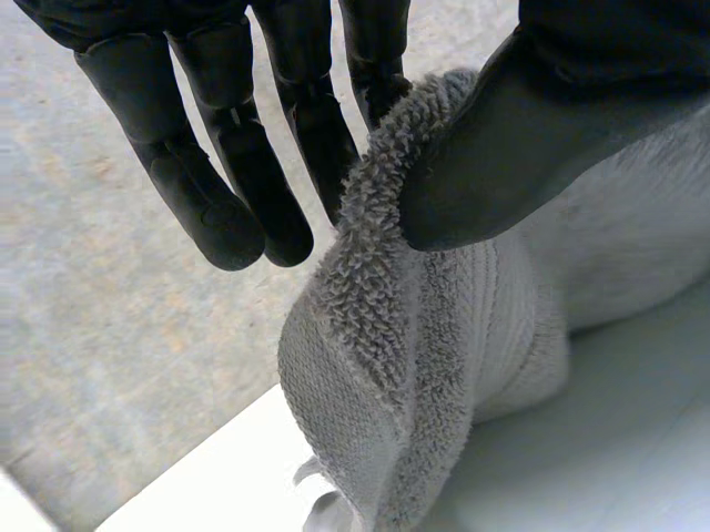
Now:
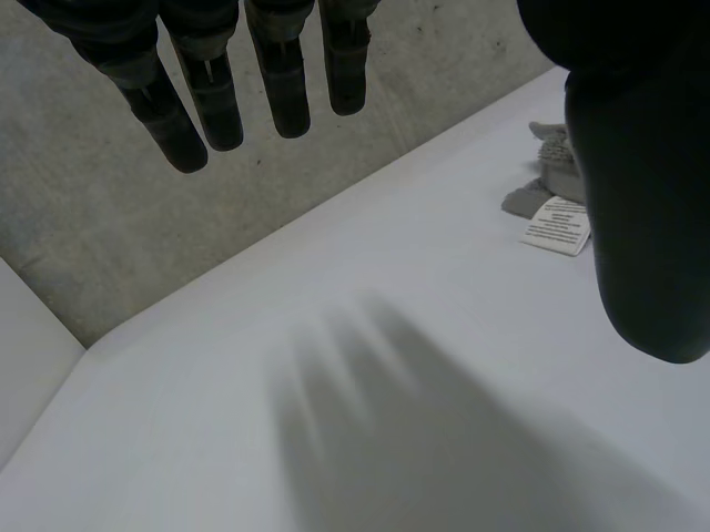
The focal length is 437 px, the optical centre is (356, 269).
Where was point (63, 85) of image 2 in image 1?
[69, 279]
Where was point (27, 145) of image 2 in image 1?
[29, 338]
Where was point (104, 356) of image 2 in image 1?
out of view
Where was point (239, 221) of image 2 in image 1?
[235, 383]
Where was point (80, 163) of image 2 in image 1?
[80, 348]
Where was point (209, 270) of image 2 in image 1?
[208, 438]
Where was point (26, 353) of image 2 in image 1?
out of view
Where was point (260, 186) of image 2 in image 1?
[254, 347]
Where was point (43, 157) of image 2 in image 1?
[44, 347]
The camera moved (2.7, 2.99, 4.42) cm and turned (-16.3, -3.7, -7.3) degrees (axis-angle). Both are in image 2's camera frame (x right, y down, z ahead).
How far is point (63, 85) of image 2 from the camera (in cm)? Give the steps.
Same point in image 1: (69, 279)
Lens distortion: small
Corrected for the turn = (69, 279) rotated by (16.3, 3.7, 7.3) degrees = (105, 119)
Parallax in x = 105 - 63 = 42 px
Pixels from centre = 105 - 356 = -251 px
Depth = (focal length * move right - pixels from centre * move ahead) / parallax = (437 * 2.7 - (-251) * 4.42) / 42 = (1179.9 - (-1109.42)) / 42 = 2289.32 / 42 = 54.5 cm
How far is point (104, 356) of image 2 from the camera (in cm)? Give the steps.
Same point in image 1: out of view, so can't triangulate
Depth by eye: about 54.9 cm
